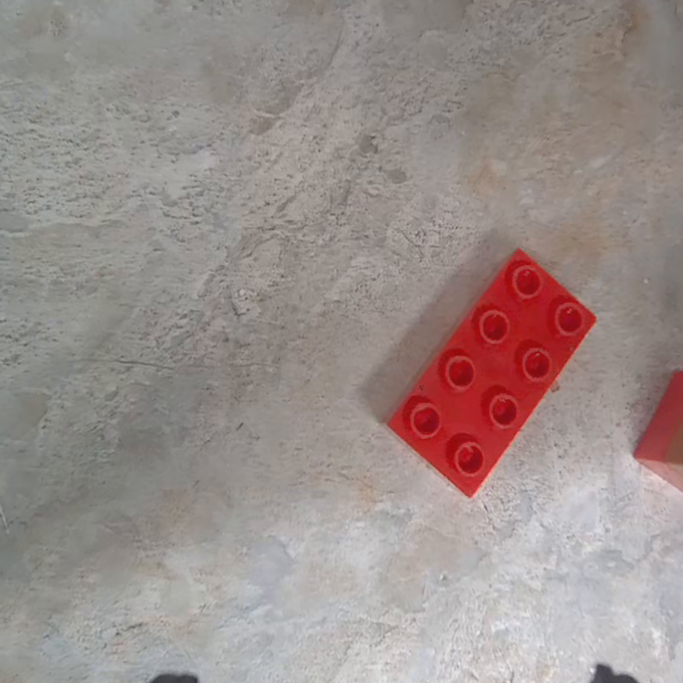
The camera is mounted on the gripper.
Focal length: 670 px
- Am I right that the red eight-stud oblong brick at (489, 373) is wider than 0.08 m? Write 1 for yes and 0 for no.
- 0
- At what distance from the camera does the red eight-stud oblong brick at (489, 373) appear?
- approx. 0.192 m
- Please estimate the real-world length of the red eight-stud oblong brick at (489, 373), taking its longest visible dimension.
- approx. 0.062 m
